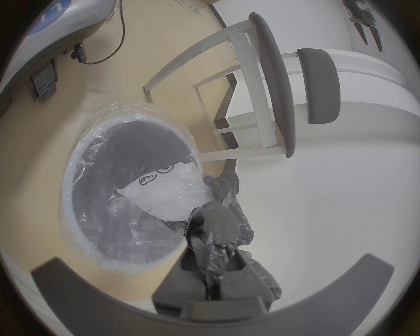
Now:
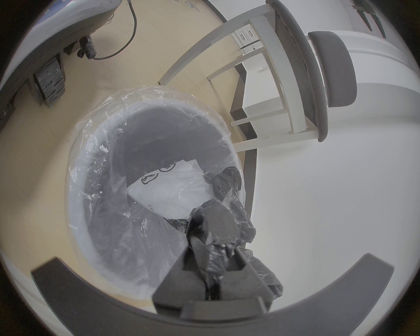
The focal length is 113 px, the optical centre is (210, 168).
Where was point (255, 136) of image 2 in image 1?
[236, 146]
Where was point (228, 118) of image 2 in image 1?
[210, 126]
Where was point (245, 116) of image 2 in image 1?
[227, 126]
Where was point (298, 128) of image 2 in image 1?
[266, 143]
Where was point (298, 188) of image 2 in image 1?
[271, 199]
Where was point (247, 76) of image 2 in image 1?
[236, 87]
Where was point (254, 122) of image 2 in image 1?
[235, 133]
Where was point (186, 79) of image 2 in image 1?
[172, 86]
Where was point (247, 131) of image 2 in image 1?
[230, 140]
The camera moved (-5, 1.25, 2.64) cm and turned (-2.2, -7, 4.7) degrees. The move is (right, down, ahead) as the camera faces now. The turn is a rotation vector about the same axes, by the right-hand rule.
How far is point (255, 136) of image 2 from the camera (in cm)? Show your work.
Match in image 1: (236, 146)
Lens distortion: small
Without the rotation = (236, 146) rotated by (2.2, 7, -4.7) degrees = (249, 138)
Shift in x = 249 - 255 = -6 px, too small to triangulate
Estimated depth ≈ 86.6 cm
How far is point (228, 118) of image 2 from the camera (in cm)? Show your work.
Match in image 1: (210, 126)
Lens distortion: small
Without the rotation = (210, 126) rotated by (2.2, 7, -4.7) degrees = (220, 120)
Shift in x = 220 - 228 = -8 px, too small to triangulate
Estimated depth ≈ 71.9 cm
